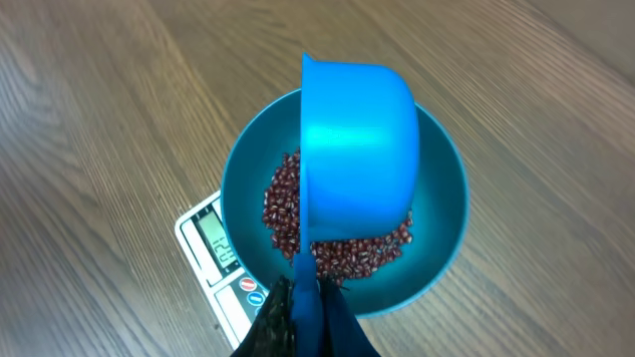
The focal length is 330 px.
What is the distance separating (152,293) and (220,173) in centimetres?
13.1

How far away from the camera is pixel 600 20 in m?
0.37

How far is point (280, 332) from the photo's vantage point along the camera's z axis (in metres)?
0.06

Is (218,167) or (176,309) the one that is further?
(218,167)

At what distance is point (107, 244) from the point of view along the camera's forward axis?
0.32 metres

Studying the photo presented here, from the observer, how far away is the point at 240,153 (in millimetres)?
242

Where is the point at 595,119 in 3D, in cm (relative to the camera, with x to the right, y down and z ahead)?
(28.8, -6.1, 33.6)

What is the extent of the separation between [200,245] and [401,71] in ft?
0.93

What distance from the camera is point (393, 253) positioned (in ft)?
0.86

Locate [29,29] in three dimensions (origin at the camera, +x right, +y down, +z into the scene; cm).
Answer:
(-37.9, -19.6, 42.1)

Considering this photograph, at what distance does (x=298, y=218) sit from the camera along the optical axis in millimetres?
267

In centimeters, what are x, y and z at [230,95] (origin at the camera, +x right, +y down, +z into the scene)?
(-10.0, -9.5, 37.1)

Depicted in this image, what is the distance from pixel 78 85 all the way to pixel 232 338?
349 mm

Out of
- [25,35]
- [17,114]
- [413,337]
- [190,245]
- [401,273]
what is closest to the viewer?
[401,273]

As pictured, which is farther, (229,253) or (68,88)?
(68,88)

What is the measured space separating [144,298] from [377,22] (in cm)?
39.4

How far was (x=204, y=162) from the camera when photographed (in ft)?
1.14

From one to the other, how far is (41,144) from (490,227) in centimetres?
48.8

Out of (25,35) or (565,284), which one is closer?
(565,284)

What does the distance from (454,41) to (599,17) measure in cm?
16.5

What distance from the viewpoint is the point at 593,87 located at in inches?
13.70

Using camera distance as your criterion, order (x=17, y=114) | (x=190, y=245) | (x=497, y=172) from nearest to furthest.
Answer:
(x=190, y=245)
(x=497, y=172)
(x=17, y=114)

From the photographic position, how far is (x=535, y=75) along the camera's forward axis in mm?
357
